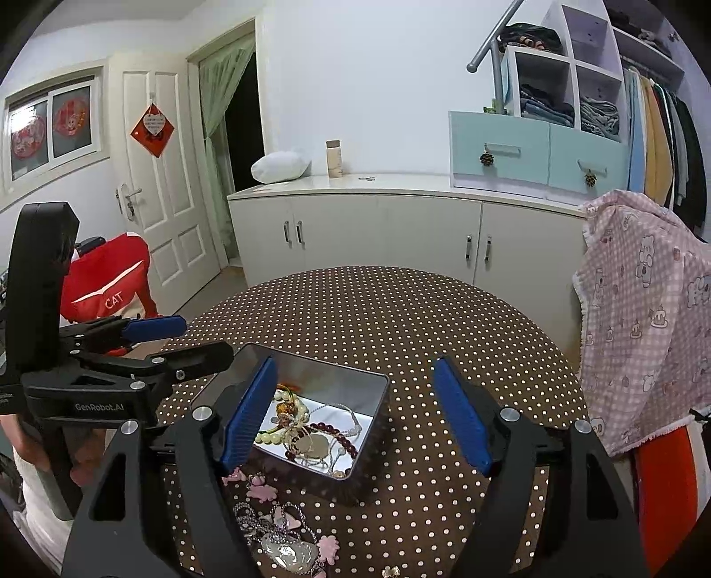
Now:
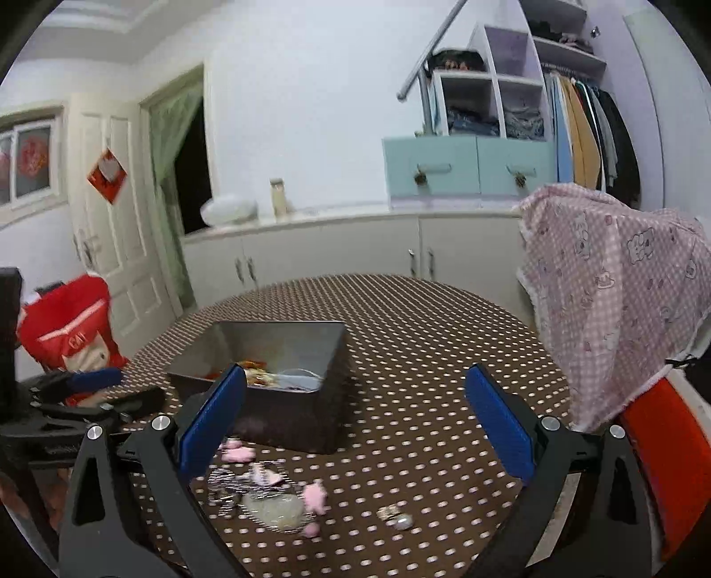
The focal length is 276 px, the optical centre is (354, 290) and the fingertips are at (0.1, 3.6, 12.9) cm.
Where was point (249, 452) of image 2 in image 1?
[272, 492]
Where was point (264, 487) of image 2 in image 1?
[282, 531]
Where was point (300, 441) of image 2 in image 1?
[324, 488]
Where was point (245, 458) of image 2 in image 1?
[268, 497]
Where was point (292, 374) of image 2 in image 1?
[326, 404]
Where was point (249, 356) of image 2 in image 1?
[284, 379]
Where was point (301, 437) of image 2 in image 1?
[326, 483]
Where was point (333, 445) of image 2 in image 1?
[355, 497]
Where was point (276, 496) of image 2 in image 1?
[293, 542]
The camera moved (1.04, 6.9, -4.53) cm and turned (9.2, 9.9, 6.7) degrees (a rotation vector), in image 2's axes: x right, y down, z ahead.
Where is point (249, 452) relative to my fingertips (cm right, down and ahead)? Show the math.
Match in image 1: (272, 492)
Lens distortion: too large to triangulate
Estimated depth ≈ 17.5 cm
Right of the camera ≈ -8.1 cm
Down from the camera ≈ 12.5 cm
From the fingertips = (right, down, depth) - fingertips = (-8.1, 12.5, 17.5) - (0.1, 3.6, 12.9) = (-8.2, 8.9, 4.6) cm
Between the fingers? no
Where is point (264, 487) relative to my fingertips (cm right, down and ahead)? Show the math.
Match in image 1: (282, 531)
Lens distortion: too large to triangulate
Estimated depth ≈ 14.5 cm
Right of the camera ≈ -6.1 cm
Down from the camera ≈ 13.4 cm
From the fingertips = (right, down, depth) - fingertips = (-6.1, 13.4, 14.5) - (0.1, 3.6, 12.9) = (-6.2, 9.8, 1.6) cm
Between the fingers? no
